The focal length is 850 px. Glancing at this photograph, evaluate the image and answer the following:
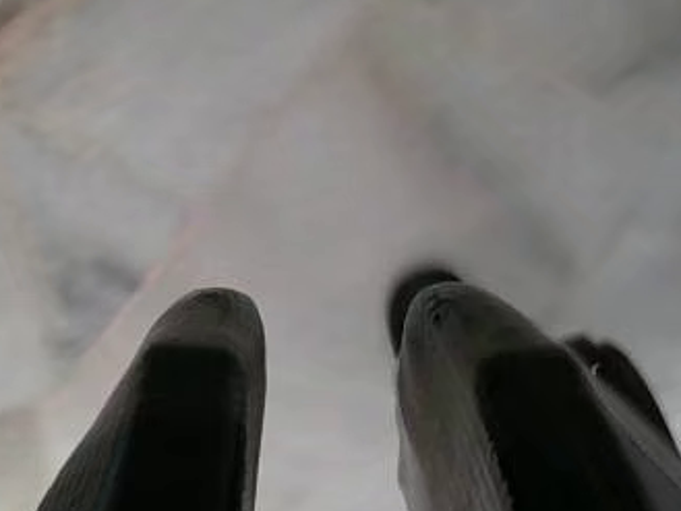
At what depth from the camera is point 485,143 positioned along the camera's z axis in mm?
660

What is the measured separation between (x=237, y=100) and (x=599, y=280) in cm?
31.8

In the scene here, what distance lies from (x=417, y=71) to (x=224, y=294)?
0.59 meters

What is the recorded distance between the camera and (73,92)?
0.70 metres

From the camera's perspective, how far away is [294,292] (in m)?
0.68

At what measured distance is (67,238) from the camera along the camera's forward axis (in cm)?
70.9

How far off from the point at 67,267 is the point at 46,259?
2.1 centimetres

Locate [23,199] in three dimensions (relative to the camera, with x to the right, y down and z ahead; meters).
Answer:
(-0.277, -0.049, 0.713)

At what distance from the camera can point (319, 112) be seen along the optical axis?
67.5 cm

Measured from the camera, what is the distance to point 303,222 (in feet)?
2.23

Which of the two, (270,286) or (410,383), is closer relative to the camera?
(410,383)

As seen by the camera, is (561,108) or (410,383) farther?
(561,108)

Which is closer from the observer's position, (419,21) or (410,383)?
(410,383)

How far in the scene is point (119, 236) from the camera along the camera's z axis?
0.70 meters

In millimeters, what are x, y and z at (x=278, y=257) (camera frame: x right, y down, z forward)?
(-52, 2, 685)

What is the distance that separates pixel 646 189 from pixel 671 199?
0.063 feet

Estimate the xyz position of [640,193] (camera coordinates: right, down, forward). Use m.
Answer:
(0.224, -0.047, 0.649)

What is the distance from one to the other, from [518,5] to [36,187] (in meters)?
0.42

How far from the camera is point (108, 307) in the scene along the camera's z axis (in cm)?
70.6

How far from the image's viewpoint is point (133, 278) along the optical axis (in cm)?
70.2

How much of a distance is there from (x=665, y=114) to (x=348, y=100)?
0.24 metres
